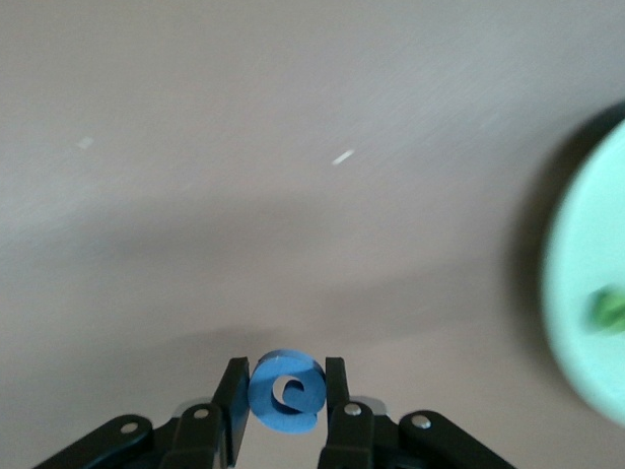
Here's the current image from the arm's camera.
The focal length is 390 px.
more distant of the point at (0,286) / the round blue letter at (285,393)	The point at (0,286)
